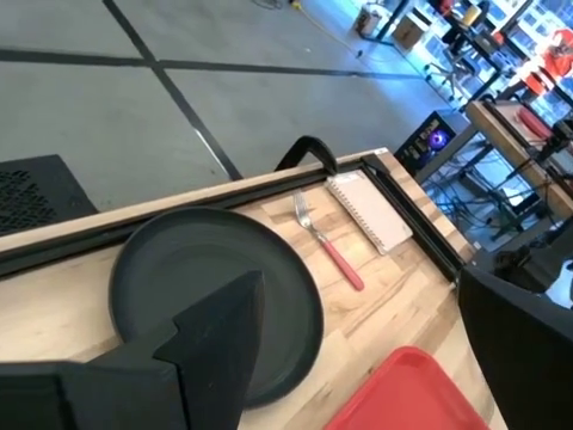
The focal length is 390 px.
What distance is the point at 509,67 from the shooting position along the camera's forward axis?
4207mm

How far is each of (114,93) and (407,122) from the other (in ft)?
9.140

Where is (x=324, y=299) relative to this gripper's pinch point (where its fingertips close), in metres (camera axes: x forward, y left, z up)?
(0.459, -0.035, -0.104)

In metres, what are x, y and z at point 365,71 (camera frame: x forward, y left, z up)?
(4.069, -0.852, 1.534)

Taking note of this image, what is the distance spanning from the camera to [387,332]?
0.588m

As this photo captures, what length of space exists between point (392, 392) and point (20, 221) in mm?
672

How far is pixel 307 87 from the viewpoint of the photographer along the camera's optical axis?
308.6 cm

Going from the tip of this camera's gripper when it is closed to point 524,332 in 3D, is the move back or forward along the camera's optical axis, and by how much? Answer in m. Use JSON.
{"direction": "back", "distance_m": 0.036}

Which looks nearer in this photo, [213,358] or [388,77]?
[213,358]

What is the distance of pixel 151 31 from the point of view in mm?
2431

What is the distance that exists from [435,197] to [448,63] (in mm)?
3022

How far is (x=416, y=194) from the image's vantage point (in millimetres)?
898

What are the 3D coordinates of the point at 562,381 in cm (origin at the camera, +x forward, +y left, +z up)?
(6.1, -4.8, -2.9)

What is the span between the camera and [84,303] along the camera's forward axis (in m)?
0.407

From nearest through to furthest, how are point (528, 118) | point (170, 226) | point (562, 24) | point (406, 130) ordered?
point (170, 226), point (528, 118), point (406, 130), point (562, 24)

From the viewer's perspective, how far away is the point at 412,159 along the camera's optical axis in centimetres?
276.1

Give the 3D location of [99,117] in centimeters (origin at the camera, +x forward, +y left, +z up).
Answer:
(178.9, 81.5, 42.8)

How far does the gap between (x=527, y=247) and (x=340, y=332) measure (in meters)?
0.398

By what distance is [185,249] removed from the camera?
0.489 m

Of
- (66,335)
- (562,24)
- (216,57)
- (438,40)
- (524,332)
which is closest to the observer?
(524,332)

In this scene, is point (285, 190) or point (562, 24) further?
point (562, 24)

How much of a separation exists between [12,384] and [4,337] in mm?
398

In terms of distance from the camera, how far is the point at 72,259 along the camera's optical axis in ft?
1.402

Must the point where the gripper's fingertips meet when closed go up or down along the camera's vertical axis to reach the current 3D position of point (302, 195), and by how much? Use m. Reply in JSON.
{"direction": "up", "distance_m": 0.055}

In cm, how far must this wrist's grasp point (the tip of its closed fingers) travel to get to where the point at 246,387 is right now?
4.0

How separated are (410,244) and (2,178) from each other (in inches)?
30.47
